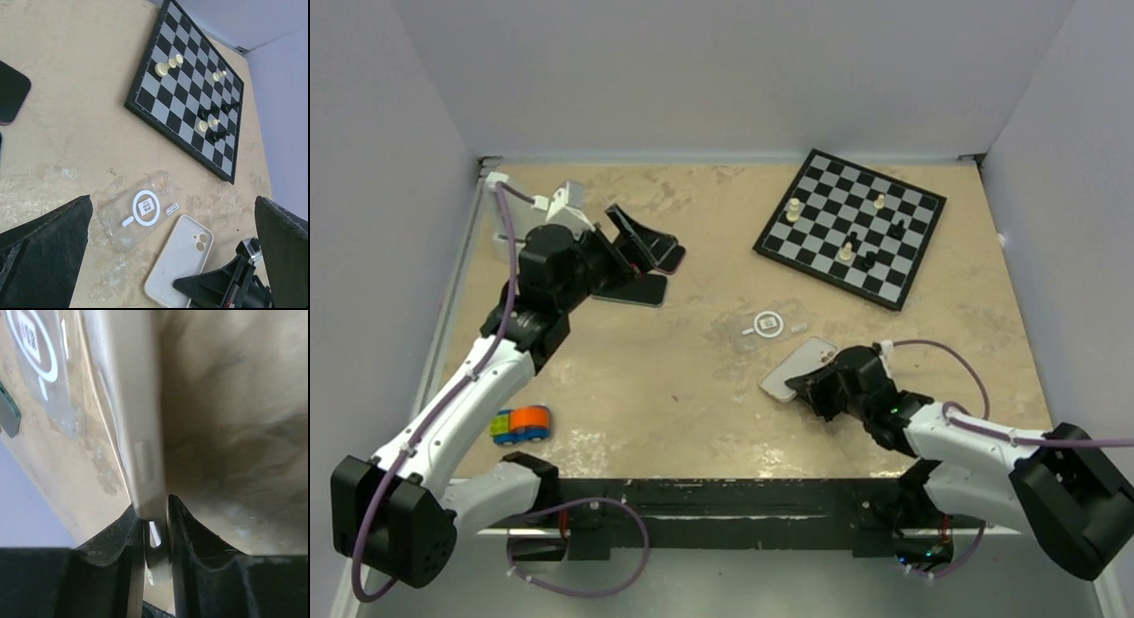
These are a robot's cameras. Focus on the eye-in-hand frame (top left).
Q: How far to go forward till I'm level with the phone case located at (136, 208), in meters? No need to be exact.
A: 0.14 m
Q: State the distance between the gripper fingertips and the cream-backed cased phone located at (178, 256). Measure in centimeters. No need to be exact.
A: 37 cm
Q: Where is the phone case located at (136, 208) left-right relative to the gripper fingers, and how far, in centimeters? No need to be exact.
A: 7 cm left
